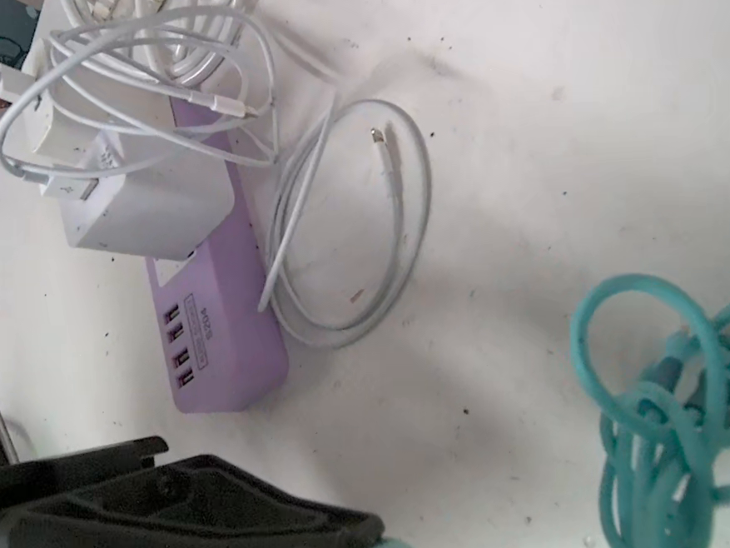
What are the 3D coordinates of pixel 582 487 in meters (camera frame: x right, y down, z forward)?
(0.069, 0.064, 0.171)

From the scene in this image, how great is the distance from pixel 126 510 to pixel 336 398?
0.374ft

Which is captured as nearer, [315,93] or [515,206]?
[515,206]

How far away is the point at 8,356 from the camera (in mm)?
472

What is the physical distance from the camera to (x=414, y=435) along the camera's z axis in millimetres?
214

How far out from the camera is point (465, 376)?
20.2 cm

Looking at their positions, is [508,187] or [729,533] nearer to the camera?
[729,533]

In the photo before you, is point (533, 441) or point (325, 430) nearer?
point (533, 441)

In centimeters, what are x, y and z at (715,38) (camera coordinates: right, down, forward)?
(10.2, -6.4, 16.4)

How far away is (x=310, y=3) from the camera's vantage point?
0.914ft

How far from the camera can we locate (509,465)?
0.188 m

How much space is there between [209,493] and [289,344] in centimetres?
11.1

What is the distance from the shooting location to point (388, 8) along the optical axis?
9.72 inches

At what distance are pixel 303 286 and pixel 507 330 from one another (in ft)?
0.340

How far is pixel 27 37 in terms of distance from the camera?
56.1 cm

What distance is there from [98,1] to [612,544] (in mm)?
372

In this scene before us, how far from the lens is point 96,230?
22.9 cm

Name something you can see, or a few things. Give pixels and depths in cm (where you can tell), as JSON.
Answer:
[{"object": "teal cable", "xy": [675, 440]}, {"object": "purple USB hub", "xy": [217, 328], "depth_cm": 24.9}]
